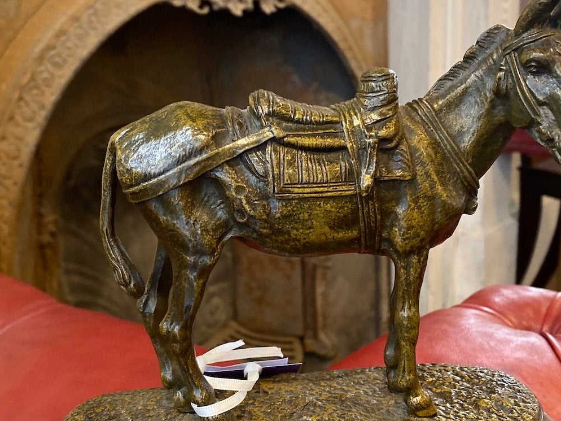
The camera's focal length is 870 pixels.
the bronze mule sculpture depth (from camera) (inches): 13.1
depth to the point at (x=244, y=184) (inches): 12.8
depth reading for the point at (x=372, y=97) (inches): 13.1
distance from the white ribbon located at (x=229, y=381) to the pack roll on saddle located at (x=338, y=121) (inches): 4.5
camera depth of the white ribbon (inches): 14.0
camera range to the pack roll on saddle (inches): 13.1
